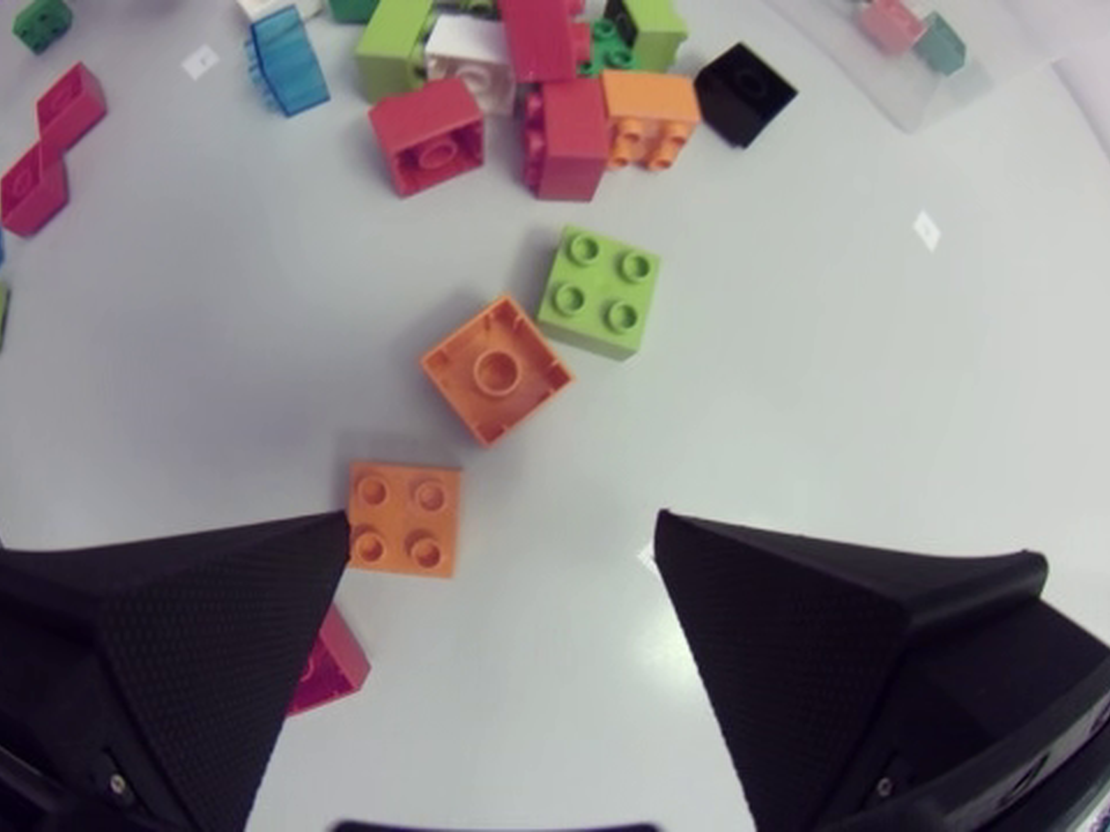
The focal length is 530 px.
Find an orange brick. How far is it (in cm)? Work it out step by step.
Position in the image: (405, 518)
Edges: (399, 573), (406, 464)
Span in the image = √((406 - 399)² + (573 - 464)²) = 109 px
Real span ≈ 3.1 cm
Depth = focal length · real span / span in the image = 530 · 3.1 / 109 = 15.1 cm
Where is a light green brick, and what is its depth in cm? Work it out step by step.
Position in the image: (597, 292)
Edges: (547, 277), (651, 307)
Span in the image = √((651 - 547)² + (307 - 277)²) = 108 px
Real span ≈ 3.2 cm
Depth = focal length · real span / span in the image = 530 · 3.2 / 108 = 15.7 cm
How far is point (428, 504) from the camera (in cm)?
14.3
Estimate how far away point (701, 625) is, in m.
0.085
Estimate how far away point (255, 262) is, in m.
0.167
